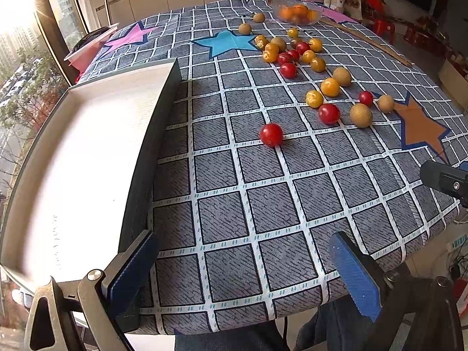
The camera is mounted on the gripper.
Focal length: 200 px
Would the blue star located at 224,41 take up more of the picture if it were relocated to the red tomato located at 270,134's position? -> yes
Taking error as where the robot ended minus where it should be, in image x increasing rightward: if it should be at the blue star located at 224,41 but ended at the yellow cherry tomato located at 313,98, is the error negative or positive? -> positive
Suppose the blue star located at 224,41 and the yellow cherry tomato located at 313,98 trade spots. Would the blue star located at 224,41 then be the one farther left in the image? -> no
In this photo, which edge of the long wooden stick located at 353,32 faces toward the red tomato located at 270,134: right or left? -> left
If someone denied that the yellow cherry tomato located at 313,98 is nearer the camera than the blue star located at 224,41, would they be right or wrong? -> wrong
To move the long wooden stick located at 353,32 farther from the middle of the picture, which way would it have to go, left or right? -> right
